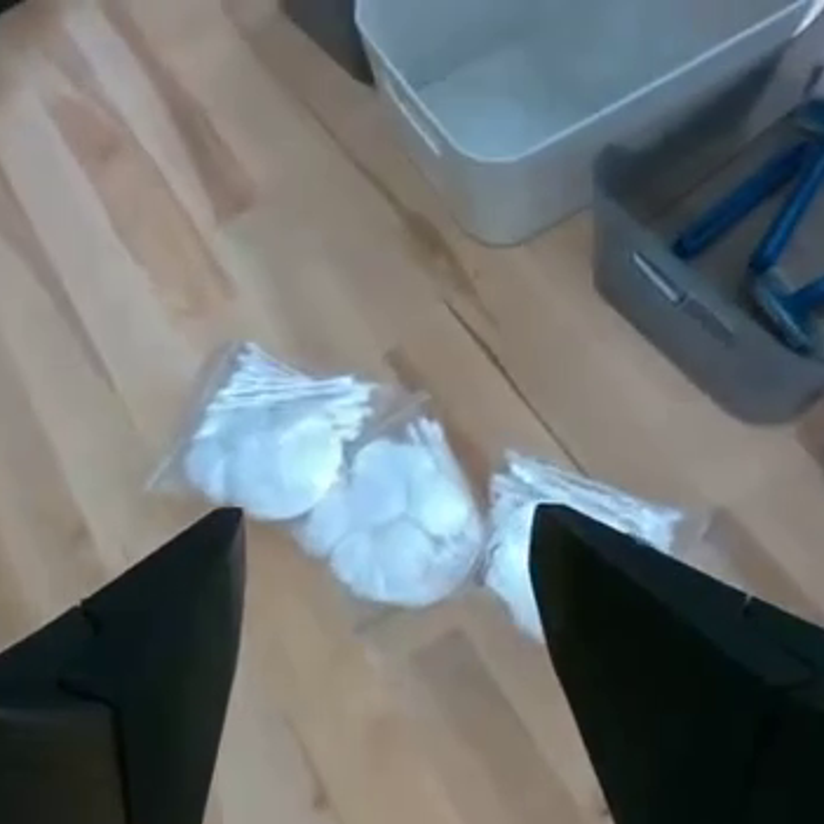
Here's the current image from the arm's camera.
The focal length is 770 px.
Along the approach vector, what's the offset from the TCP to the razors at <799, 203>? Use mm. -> Roughly 283 millimeters ahead of the tips.
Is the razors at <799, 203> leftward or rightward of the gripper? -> It's right for the razors at <799, 203>.
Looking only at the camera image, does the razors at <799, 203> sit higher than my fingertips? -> Yes.
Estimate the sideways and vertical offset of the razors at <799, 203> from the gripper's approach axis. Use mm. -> It's 214 millimeters to the right and 25 millimeters up.
